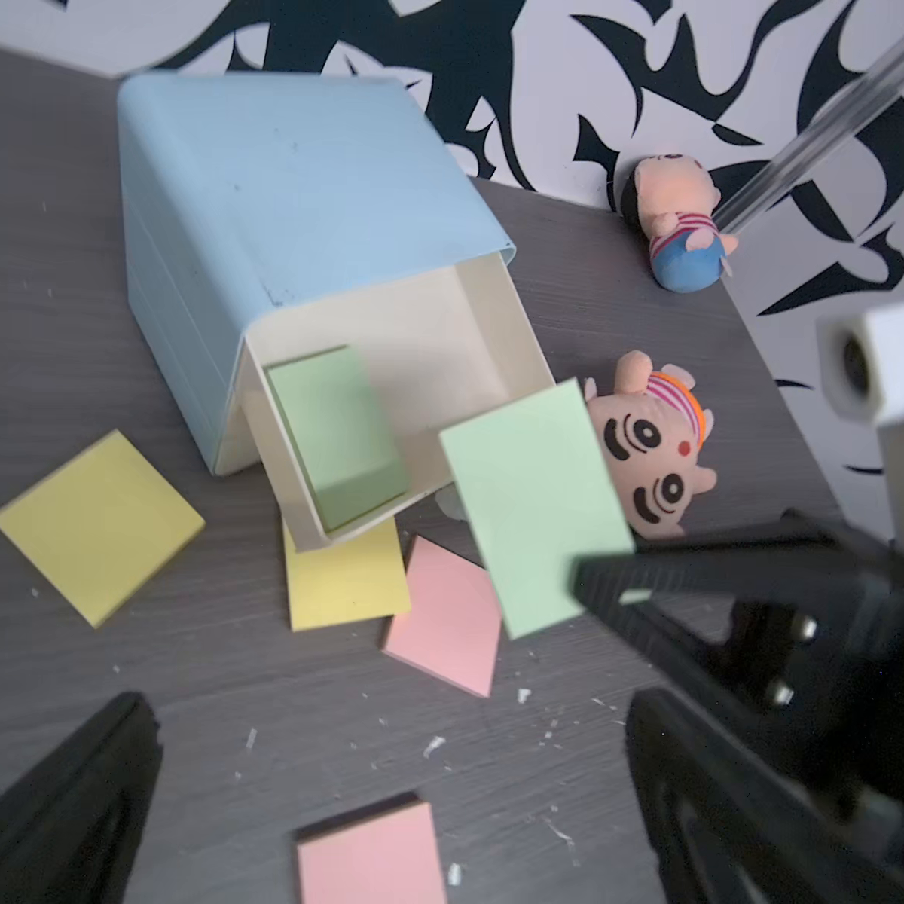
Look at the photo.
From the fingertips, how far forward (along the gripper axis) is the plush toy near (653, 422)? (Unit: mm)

287 millimetres forward.

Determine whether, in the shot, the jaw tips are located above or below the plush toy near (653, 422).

The jaw tips appear below the plush toy near (653, 422) in the shot.

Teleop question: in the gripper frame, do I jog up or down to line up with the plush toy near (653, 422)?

Move down.

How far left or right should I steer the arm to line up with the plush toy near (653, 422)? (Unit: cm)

Should be 20.8 centimetres to the right.

